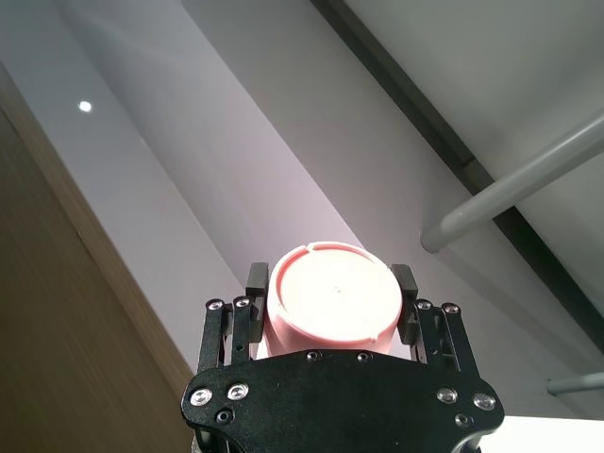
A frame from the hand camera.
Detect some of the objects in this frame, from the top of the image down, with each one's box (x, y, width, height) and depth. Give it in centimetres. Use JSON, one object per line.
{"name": "wooden door", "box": [0, 73, 192, 380], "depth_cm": 95.0}
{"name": "white metal pipe", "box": [421, 111, 183, 142], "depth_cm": 48.3}
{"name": "white metal pipe", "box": [546, 373, 58, 22], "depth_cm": 67.4}

